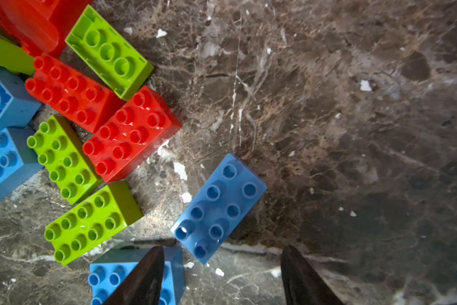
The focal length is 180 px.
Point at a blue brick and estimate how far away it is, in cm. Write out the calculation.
Location: (217, 206)
Edges: (185, 247), (249, 169)
Apparent size = sqrt((249 - 185)^2 + (247 - 169)^2) = 101 px
Real size: about 6.2 cm
Distance from the camera = focal length * real size / apparent size = 180 * 6.2 / 101 = 11.0 cm
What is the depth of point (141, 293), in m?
0.070
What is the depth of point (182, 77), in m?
0.138
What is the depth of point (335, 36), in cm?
12.0
